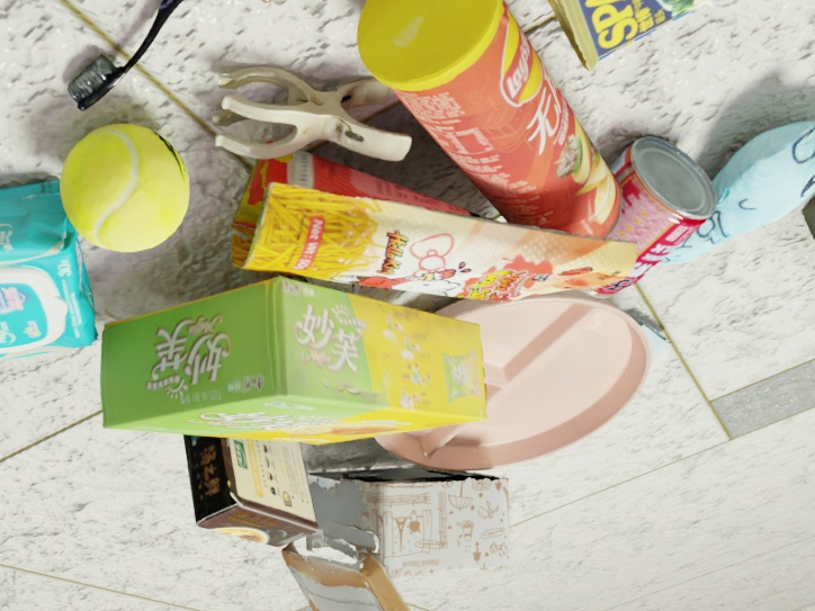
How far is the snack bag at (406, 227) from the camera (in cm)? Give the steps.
Edges: (236, 209), (635, 265)
Real size ≈ 22.9 cm
Apparent size = sqrt((635 - 236)^2 + (265 - 209)^2) = 403 px
Focal length ≈ 1030 px
Distance = focal length * real size / apparent size = 1030 * 22.9 / 403 = 58.5 cm
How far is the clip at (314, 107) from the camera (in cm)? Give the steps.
Edges: (216, 136), (411, 140)
Real size ≈ 10.1 cm
Apparent size = sqrt((411 - 216)^2 + (140 - 136)^2) = 195 px
Distance = focal length * real size / apparent size = 1030 * 10.1 / 195 = 53.3 cm
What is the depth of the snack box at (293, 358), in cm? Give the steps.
Edges: (100, 358), (482, 358)
Real size ≈ 24.7 cm
Apparent size = 482 - 100 = 382 px
Distance = focal length * real size / apparent size = 1030 * 24.7 / 382 = 66.6 cm
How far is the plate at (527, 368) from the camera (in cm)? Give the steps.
Edges: (376, 439), (647, 342)
Real size ≈ 23.0 cm
Apparent size = sqrt((647 - 376)^2 + (439 - 342)^2) = 288 px
Distance = focal length * real size / apparent size = 1030 * 23.0 / 288 = 82.3 cm
